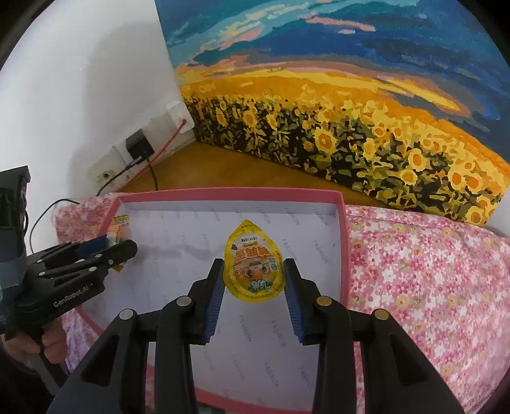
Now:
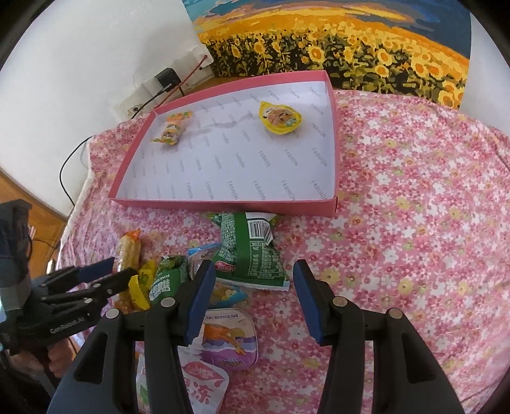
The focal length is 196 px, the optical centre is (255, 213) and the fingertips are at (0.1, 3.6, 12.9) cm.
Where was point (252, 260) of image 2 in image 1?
out of view
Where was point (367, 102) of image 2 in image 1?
[387, 235]
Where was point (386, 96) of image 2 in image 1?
[408, 217]
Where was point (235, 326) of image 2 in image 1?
out of view
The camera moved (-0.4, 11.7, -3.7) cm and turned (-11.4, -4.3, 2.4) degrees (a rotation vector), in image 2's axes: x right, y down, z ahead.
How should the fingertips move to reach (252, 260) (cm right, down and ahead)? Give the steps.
Same point in image 1: out of view, so can't triangulate
Depth by eye ≈ 12.0 cm
Right of the camera = (x - centre x) * depth / focal length = (252 - 255) * 12.0 / 196 = -0.2 cm
Down from the camera = (y - centre y) * depth / focal length = (260 - 213) * 12.0 / 196 = 2.9 cm
Offset = (right, down, depth) - fingertips = (-0.2, 2.9, 12.0) - (0.1, 3.6, 12.9) = (-0.3, -0.7, -0.9) cm
Between the fingers? yes
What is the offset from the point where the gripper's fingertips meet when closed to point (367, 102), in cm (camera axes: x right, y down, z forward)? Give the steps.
Same point in image 1: (387, 235)
Lens distortion: too large to triangulate
Depth by eye ≈ 17.5 cm
Right of the camera ≈ 13.2 cm
Down from the camera ≈ -13.1 cm
Offset = (right, down, depth) - fingertips = (13.2, -13.1, 17.5) - (0.1, 3.6, 12.9) = (13.1, -16.7, 4.6) cm
Between the fingers? no
